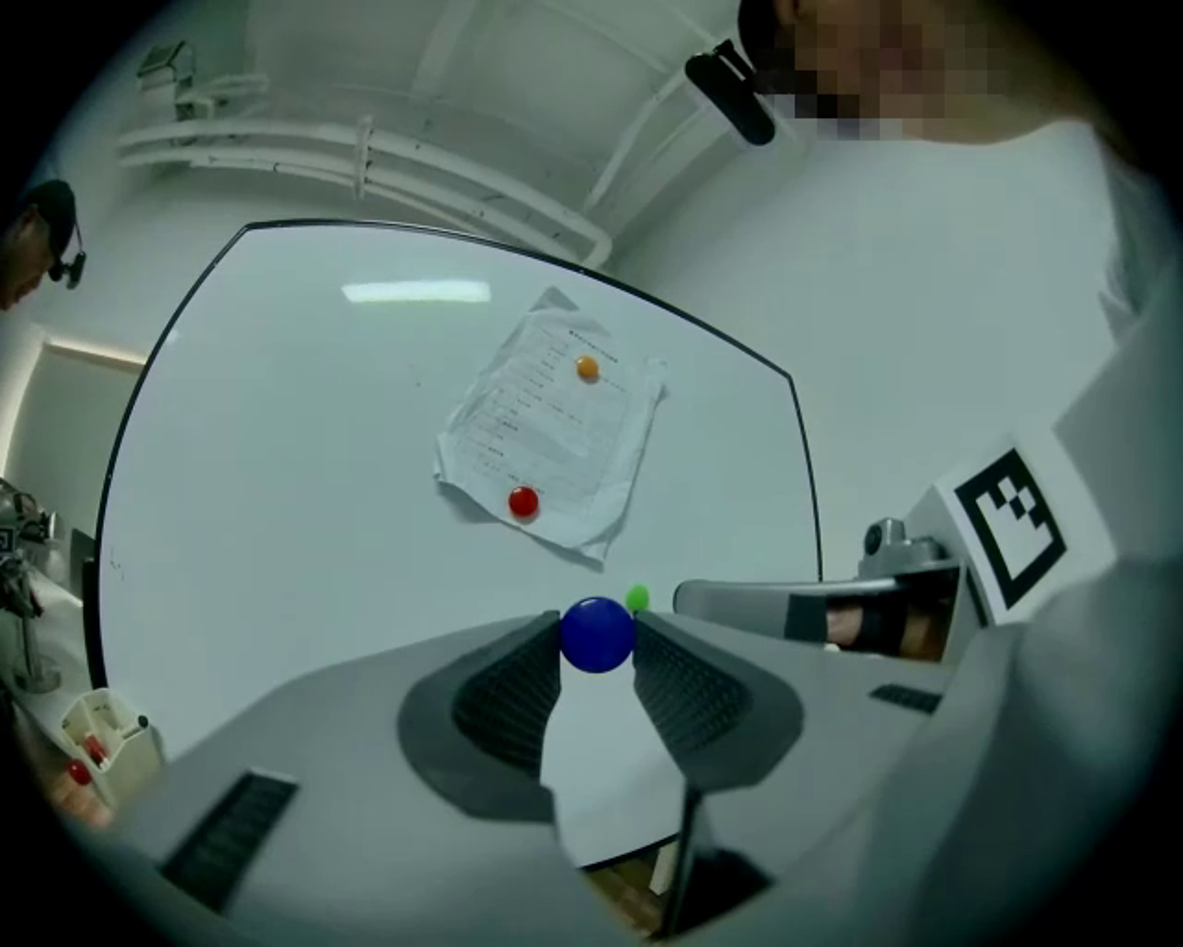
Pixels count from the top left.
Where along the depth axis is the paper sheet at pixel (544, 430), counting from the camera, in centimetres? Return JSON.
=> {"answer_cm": 30.1}
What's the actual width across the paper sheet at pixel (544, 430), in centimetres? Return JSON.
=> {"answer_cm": 20.7}
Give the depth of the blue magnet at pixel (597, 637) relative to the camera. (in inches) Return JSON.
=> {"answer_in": 4.3}
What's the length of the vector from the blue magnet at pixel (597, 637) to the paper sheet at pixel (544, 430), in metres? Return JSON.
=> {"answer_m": 0.231}
